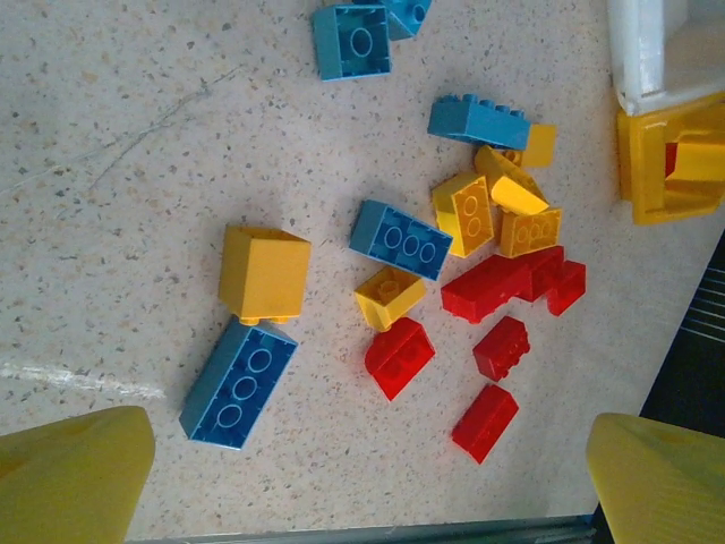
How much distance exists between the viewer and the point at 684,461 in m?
0.068

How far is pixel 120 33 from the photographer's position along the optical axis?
173 millimetres

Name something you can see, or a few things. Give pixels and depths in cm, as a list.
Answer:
- blue brick (238, 380): 22.2 cm

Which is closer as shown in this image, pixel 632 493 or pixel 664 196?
pixel 632 493

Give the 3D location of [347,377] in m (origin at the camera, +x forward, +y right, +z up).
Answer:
(0.297, -0.010, -0.072)

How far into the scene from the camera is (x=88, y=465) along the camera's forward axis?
74mm

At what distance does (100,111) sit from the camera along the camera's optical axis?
0.176m

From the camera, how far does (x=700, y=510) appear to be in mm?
63

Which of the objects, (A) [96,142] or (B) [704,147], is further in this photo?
(B) [704,147]

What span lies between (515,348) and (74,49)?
1.153 feet

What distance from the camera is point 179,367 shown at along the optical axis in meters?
0.225

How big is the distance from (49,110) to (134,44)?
0.042 metres

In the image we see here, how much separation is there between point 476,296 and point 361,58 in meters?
0.173

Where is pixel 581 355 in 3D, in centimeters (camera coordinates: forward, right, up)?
(51.2, 25.6, -9.8)

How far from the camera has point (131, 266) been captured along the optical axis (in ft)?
0.652

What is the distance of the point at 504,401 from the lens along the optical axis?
38.7 centimetres

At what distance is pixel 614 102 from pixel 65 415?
480 millimetres

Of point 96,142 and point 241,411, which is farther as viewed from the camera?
point 241,411
